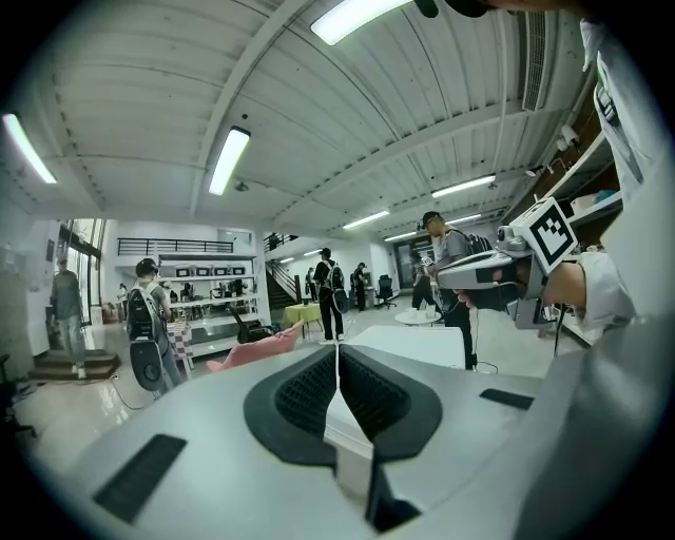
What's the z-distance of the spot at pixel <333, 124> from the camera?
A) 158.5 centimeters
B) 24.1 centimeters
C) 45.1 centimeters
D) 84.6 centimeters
A) 158.5 centimeters
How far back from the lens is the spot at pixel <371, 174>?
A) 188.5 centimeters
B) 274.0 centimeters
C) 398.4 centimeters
B) 274.0 centimeters
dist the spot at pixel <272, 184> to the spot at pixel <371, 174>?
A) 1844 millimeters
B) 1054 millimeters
A) 1844 millimeters
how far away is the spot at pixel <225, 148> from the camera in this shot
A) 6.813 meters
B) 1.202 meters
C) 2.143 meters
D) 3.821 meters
B) 1.202 meters
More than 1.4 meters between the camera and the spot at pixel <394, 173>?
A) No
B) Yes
B) Yes
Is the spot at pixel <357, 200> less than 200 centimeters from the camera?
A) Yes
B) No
B) No
